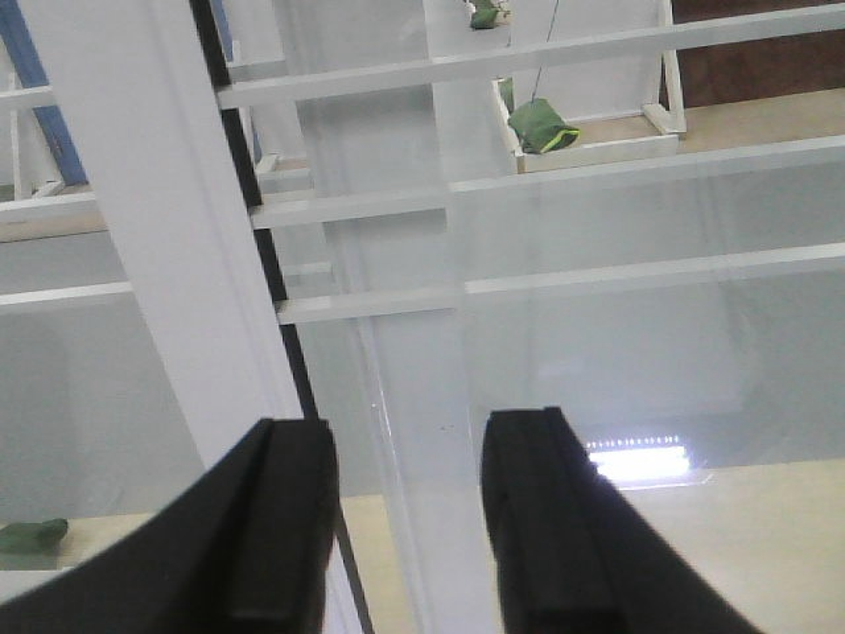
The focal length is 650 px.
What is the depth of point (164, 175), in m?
0.361
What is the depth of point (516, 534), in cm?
8.4
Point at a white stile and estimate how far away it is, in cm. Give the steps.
Location: (147, 198)
Edge pixels: (112, 235), (241, 198)
Span in the image = √((241 - 112)² + (235 - 198)²) = 134 px
Actual span ≈ 7.3 cm
Distance from the camera = focal length · actual span / span in the image = 650 · 7.3 / 134 = 35.4 cm
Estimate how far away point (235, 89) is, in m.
0.346
